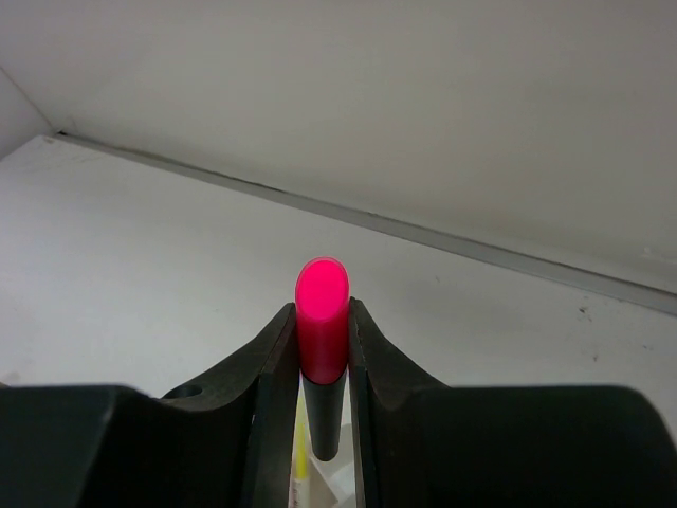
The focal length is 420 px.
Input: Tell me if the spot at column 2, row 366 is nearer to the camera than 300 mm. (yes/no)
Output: No
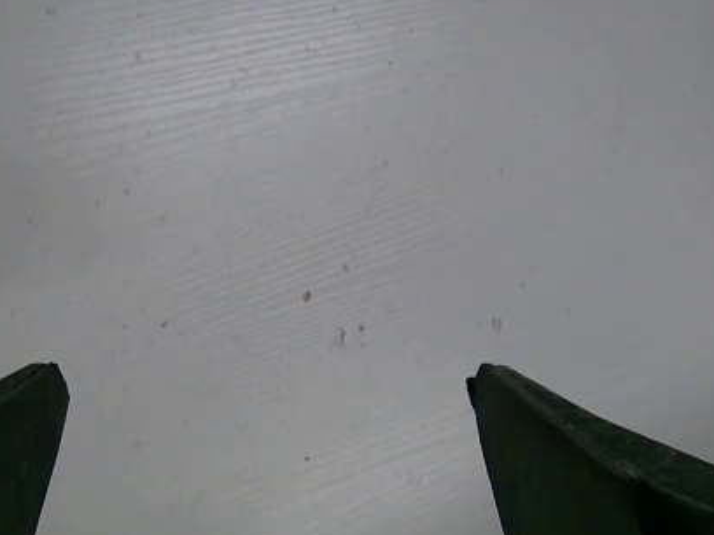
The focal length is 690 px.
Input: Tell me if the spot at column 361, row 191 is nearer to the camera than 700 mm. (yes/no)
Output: Yes
